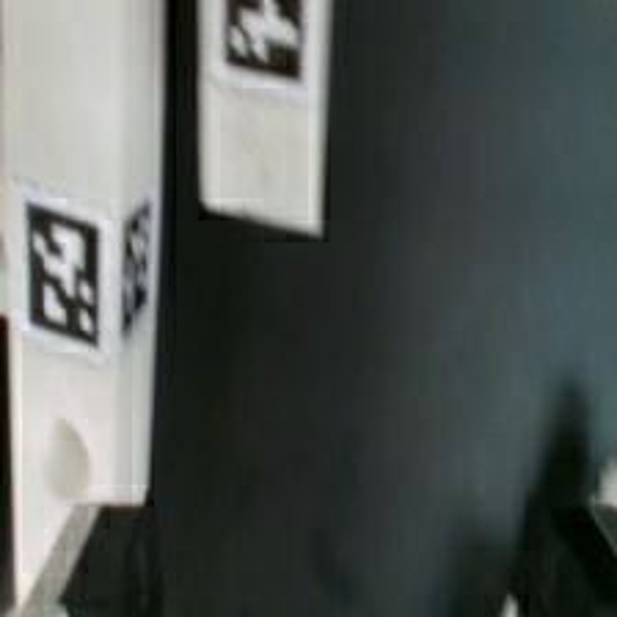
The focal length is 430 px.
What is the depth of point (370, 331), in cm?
15.2
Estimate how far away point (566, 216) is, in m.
0.14
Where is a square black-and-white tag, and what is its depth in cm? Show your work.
Location: (265, 37)
Edge pixels: (227, 41), (301, 41)
Apparent size = 301 − 227 = 74 px
Physical size ≈ 1.8 cm
Depth = focal length × physical size ÷ apparent size = 430 × 1.8 ÷ 74 = 10.5 cm
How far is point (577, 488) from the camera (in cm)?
16.2
